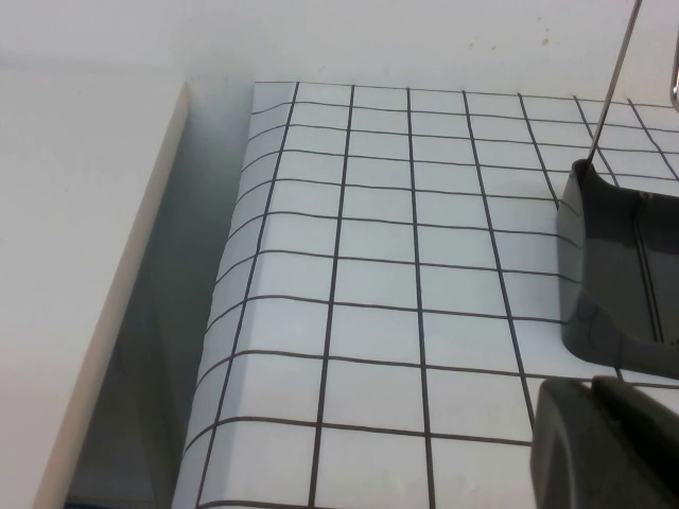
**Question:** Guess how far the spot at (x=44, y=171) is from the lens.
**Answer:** about 50.0cm

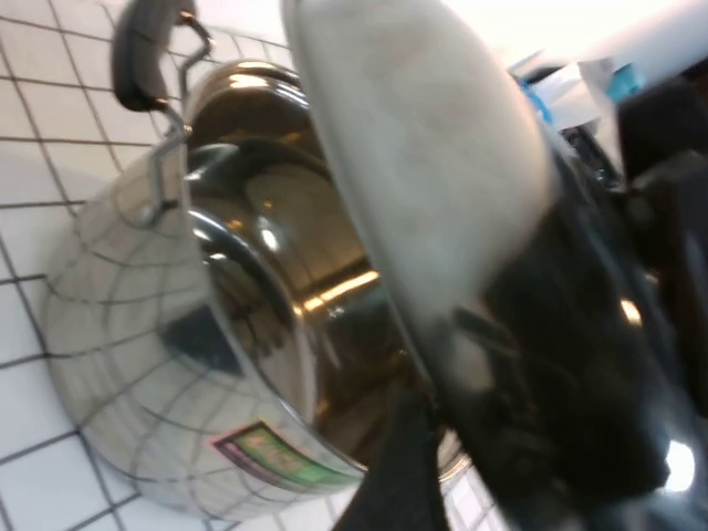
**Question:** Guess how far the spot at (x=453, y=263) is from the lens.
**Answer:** about 12.7cm

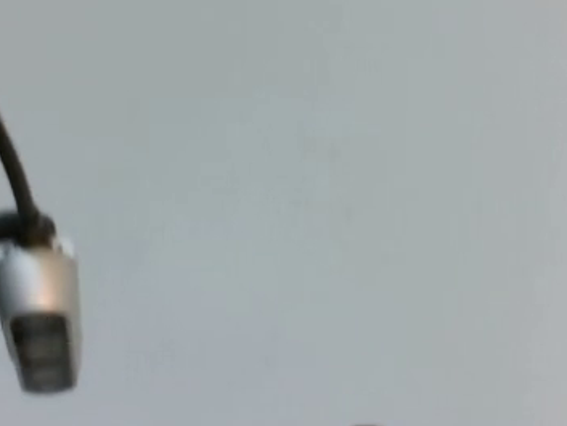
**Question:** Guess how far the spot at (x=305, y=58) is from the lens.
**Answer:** about 58.6cm

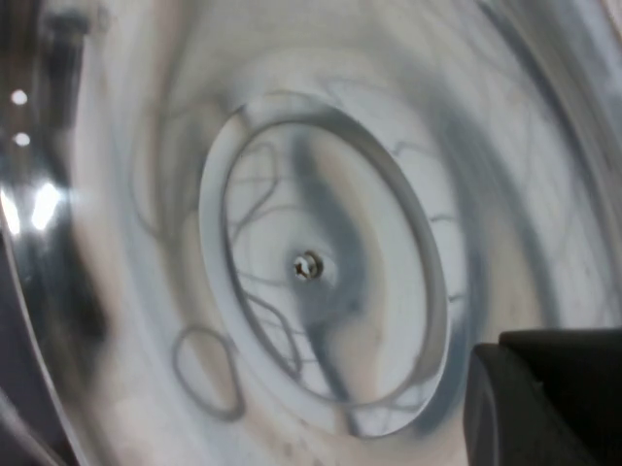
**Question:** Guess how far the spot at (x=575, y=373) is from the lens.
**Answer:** about 10.1cm

